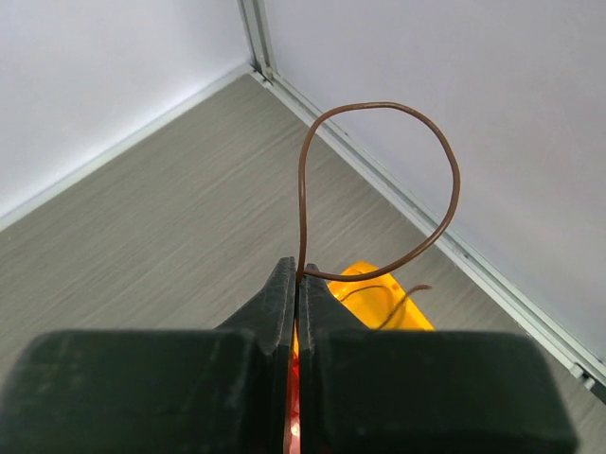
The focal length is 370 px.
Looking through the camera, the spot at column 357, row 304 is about 420 mm away.
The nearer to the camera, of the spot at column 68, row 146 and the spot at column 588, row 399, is the spot at column 588, row 399.
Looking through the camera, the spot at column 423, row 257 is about 461 mm away.
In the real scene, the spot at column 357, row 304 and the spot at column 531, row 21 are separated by 300 mm, point to point.
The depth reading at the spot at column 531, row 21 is 255 mm.
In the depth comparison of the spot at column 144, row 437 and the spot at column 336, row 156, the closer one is the spot at column 144, row 437.
